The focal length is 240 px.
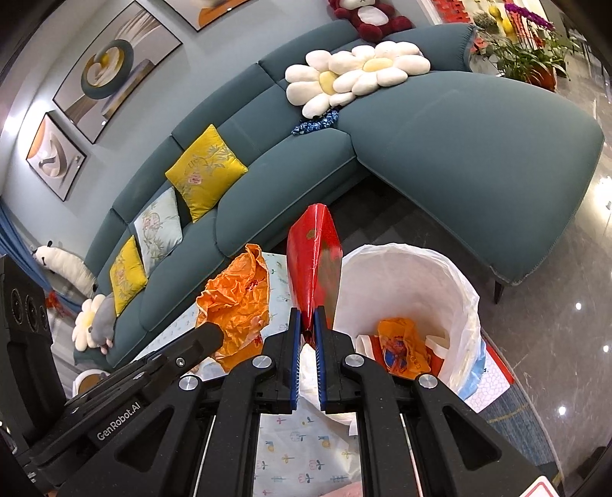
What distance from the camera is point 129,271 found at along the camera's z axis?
4.089 feet

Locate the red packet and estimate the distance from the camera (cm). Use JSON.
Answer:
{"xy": [314, 264], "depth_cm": 13.5}

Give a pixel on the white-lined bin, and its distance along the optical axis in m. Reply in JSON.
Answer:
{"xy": [455, 291], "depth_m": 0.260}

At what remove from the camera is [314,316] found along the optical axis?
117 mm

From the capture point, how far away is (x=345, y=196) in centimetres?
124.4

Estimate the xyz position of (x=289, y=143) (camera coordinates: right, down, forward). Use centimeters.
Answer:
(-8.7, -54.2, 103.8)

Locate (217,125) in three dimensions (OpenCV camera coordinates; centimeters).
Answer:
(-54.8, -80.0, 121.1)

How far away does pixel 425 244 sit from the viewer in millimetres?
829

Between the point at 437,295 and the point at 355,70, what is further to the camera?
the point at 355,70

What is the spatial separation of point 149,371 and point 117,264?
1773 mm

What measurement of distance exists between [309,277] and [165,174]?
1536mm

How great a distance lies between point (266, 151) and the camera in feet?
3.898

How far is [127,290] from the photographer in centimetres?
122.0

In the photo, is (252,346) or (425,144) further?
(425,144)

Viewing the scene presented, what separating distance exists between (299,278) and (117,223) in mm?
1888

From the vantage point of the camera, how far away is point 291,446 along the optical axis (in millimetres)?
257

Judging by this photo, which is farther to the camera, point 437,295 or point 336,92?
point 336,92

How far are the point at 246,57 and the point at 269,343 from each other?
1719 mm

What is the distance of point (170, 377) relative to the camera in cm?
9.0
